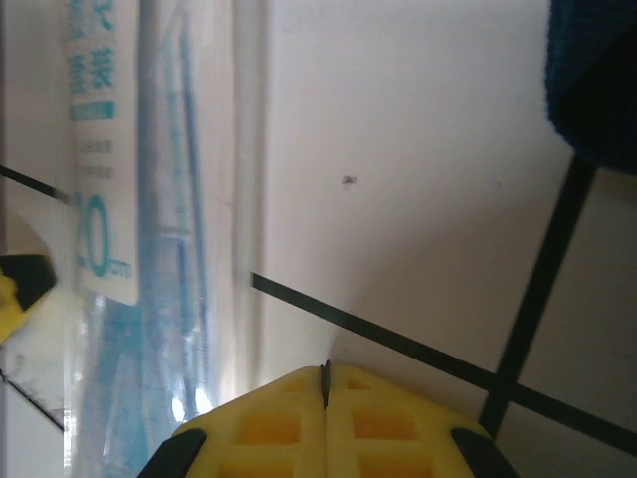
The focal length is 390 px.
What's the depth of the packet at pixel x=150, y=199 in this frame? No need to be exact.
approx. 12cm
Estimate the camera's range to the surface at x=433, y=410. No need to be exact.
approx. 7cm
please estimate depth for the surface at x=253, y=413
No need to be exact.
approx. 7cm
